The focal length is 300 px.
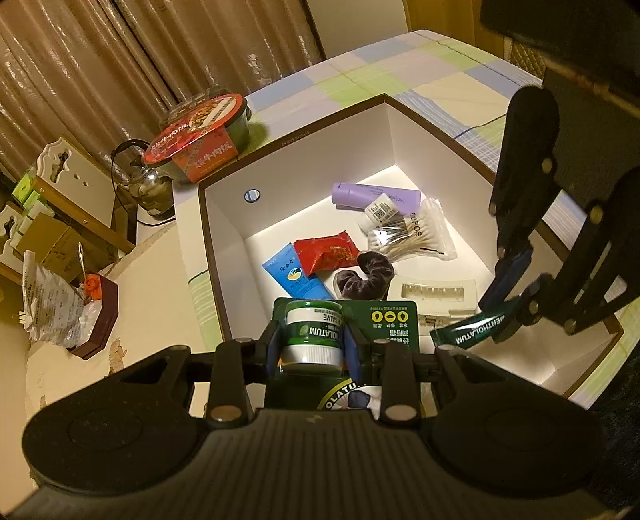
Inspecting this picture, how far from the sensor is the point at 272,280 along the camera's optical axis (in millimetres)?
348

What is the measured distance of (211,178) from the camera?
0.313 metres

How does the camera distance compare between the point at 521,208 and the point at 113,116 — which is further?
the point at 113,116

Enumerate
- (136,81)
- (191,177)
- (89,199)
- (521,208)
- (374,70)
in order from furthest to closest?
(136,81) > (89,199) > (374,70) > (191,177) > (521,208)

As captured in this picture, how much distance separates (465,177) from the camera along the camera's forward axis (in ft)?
0.803

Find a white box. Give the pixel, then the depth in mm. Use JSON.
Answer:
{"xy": [304, 160], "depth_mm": 340}

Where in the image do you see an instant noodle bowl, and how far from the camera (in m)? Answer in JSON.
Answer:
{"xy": [200, 136], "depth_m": 0.422}

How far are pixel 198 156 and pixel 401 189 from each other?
33.0 cm

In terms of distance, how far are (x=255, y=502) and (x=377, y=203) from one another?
31.7 cm

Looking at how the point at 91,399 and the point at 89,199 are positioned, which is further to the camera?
the point at 89,199

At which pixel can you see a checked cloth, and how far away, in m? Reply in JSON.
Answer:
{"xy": [400, 68], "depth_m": 0.545}

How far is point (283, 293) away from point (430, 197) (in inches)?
8.27

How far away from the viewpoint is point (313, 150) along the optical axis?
33.4 centimetres

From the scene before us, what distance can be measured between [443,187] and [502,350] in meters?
0.181

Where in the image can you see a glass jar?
(148, 188)

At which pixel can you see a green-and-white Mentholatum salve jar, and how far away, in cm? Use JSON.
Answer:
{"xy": [314, 332], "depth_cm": 14.0}

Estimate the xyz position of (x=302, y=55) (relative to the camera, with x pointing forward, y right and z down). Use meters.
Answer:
(1.332, -0.073, -1.073)

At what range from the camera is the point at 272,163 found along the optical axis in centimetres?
32.7

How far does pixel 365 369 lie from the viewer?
0.344ft

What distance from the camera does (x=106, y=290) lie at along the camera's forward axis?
30.77 inches

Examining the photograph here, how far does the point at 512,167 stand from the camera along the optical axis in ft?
0.453

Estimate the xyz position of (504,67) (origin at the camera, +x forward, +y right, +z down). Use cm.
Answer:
(47.1, 42.8, -42.6)
